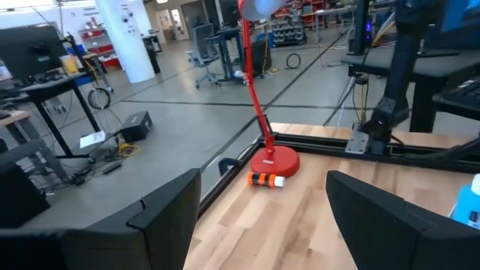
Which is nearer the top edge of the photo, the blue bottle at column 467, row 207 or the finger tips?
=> The finger tips
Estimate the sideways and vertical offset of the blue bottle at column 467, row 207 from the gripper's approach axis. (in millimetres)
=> Right by 315 mm, then down by 159 mm
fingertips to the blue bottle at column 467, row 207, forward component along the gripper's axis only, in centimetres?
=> 19.7 cm
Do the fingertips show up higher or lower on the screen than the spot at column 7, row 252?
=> Higher
